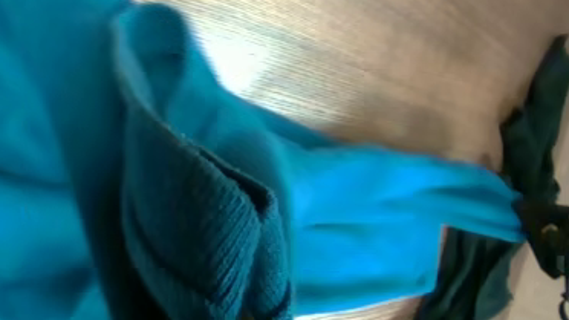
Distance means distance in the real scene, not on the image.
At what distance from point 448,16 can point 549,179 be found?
0.347 metres

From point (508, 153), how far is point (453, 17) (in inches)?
10.15

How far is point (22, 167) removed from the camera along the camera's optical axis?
0.787 ft

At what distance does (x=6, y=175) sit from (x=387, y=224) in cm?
37.6

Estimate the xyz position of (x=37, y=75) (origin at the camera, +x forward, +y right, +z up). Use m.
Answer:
(0.219, -0.116, 0.040)

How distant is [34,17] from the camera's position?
0.217m

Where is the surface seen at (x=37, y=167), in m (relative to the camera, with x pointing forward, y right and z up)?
(0.244, -0.129, -0.004)

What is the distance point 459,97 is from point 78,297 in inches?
18.84

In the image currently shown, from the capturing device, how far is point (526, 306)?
905mm

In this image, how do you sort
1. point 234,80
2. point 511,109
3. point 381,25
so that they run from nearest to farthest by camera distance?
point 234,80, point 381,25, point 511,109

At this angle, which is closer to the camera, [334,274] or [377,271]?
[334,274]

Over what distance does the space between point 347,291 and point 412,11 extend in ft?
0.915

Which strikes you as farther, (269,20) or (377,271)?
(377,271)

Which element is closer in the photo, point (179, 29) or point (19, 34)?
point (19, 34)

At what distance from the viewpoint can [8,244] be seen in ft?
0.793

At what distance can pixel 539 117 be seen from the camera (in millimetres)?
736

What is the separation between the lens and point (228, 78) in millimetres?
350

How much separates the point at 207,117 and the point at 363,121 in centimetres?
20.4

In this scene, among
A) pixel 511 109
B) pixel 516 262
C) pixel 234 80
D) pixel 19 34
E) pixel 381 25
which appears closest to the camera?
pixel 19 34

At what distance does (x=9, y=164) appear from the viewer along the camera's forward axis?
9.27 inches

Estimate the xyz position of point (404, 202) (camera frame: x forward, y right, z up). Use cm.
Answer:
(50.3, 11.4, -4.1)

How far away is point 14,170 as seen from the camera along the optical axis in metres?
0.238

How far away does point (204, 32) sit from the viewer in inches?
12.85
